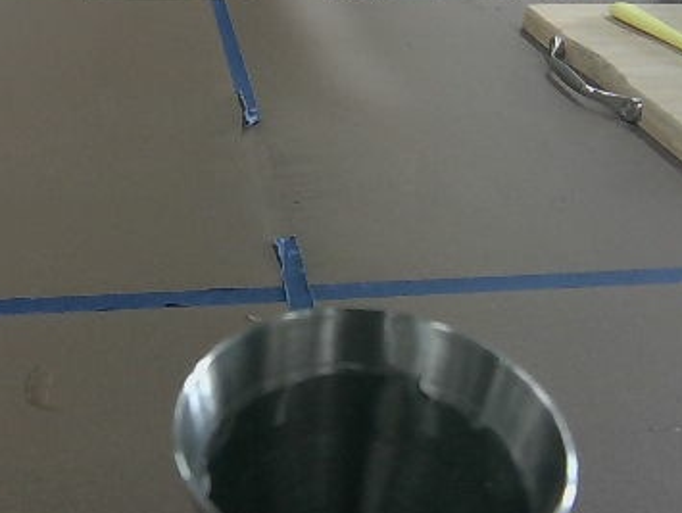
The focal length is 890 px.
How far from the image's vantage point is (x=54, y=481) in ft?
0.83

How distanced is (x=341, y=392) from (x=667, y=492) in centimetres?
14.9

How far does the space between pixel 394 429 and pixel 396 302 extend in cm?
17.9

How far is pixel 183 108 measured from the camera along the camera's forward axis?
48.4 centimetres

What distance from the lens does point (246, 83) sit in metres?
0.52

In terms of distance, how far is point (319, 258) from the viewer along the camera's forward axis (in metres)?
0.36

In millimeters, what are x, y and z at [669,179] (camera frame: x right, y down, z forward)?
(160, -38, 448)

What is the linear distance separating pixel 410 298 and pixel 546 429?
199 millimetres

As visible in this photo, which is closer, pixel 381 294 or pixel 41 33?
pixel 381 294

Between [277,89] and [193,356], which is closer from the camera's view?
[193,356]

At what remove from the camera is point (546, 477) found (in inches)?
5.63

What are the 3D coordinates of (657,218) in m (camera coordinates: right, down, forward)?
(0.142, -0.018, 0.412)

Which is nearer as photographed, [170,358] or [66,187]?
[170,358]

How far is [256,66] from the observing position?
0.55m

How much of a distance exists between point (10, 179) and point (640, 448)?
286mm

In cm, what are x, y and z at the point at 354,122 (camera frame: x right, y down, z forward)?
(0.7, -7.3, 48.3)

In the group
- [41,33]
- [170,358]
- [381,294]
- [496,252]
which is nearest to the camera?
[170,358]

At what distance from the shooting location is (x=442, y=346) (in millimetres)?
158

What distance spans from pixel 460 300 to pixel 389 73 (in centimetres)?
24.3

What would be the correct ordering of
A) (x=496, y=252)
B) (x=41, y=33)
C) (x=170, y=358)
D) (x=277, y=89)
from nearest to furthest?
(x=170, y=358) → (x=496, y=252) → (x=277, y=89) → (x=41, y=33)

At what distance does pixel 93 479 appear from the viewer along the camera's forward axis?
25.6cm

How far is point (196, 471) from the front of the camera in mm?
143
